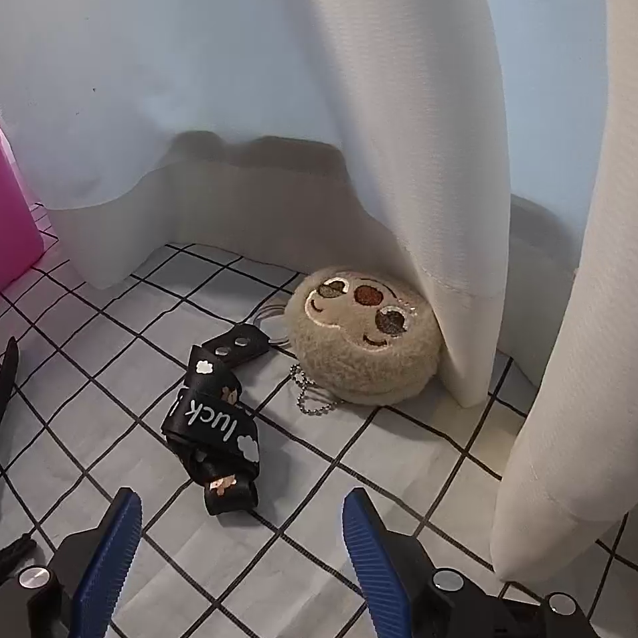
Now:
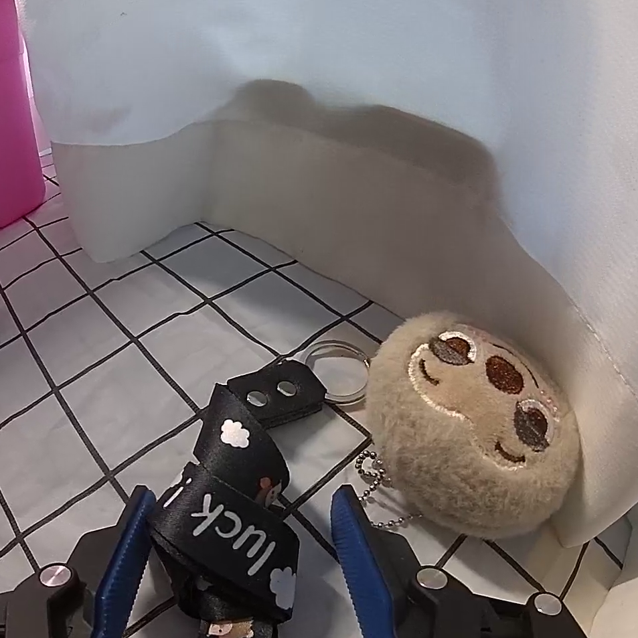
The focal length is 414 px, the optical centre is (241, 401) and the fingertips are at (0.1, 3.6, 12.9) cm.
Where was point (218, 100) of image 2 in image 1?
[160, 152]
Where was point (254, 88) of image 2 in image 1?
[182, 139]
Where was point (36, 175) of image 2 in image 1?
[34, 232]
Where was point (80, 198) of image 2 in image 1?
[78, 245]
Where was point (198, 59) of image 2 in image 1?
[140, 126]
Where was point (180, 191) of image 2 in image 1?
[150, 223]
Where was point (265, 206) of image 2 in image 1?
[213, 222]
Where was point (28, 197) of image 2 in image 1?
[32, 251]
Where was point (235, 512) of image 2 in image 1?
[209, 406]
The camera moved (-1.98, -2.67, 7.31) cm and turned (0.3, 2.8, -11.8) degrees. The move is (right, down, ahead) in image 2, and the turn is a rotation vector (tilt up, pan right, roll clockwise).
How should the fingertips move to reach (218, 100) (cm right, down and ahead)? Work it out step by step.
Same point in image 1: (160, 152)
Lens distortion: too large to triangulate
Estimated depth ≈ 16.3 cm
Right of the camera ≈ -1.1 cm
Down from the camera ≈ -14.7 cm
Offset = (right, down, depth) − fingertips = (-1.1, -14.7, 16.3) − (0.1, 3.6, 12.9) = (-1.2, -18.3, 3.4) cm
Between the fingers? no
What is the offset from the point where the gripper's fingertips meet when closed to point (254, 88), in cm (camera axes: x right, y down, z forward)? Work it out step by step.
Same point in image 1: (182, 139)
Lens distortion: too large to triangulate
Estimated depth ≈ 15.6 cm
Right of the camera ≈ 0.6 cm
Down from the camera ≈ -15.0 cm
Offset = (right, down, depth) − fingertips = (0.6, -15.0, 15.6) − (0.1, 3.6, 12.9) = (0.5, -18.6, 2.7) cm
Between the fingers? no
